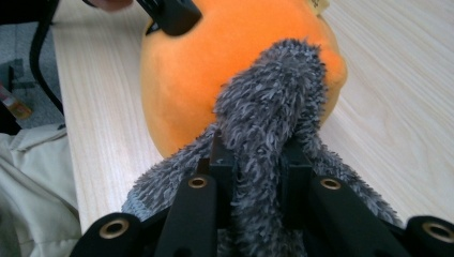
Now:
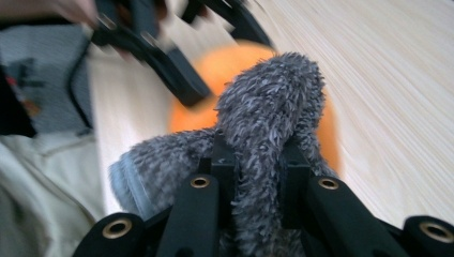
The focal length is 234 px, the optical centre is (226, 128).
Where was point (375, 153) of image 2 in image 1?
[388, 110]
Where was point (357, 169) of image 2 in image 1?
[368, 130]
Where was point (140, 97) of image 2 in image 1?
[113, 73]
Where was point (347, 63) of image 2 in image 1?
[347, 15]
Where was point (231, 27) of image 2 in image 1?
moved
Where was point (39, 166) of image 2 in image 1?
[15, 163]
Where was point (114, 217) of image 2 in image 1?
on the gripper
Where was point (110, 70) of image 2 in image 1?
[78, 47]
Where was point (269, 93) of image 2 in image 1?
moved
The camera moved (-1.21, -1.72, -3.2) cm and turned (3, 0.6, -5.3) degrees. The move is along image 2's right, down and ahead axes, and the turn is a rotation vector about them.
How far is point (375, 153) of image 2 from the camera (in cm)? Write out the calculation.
Match in image 1: (388, 110)
Lens distortion: small
With the camera's turn undone = (388, 110) rotated by (-3, -0.6, 5.3) degrees = (385, 137)
Disparity in y = 137 - 153 = -16 px
Pixels from centre = 137 - 128 = 9 px
Depth = (focal length * move down - pixels from centre * move ahead) / disparity = (234 * (-1.72) - 9 * (-3.2)) / (-16) = (-402.48 - (-28.8)) / (-16) = -373.68 / (-16) = 23.4 cm
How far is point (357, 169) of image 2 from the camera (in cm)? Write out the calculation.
Match in image 1: (368, 130)
Lens distortion: small
With the camera's turn undone = (368, 130) rotated by (-3, -0.6, 5.3) degrees = (364, 155)
Disparity in y = 155 - 169 = -14 px
Pixels from centre = 155 - 128 = 27 px
Depth = (focal length * move down - pixels from centre * move ahead) / disparity = (234 * (-1.72) - 27 * (-3.2)) / (-14) = (-402.48 - (-86.4)) / (-14) = -316.08 / (-14) = 22.6 cm
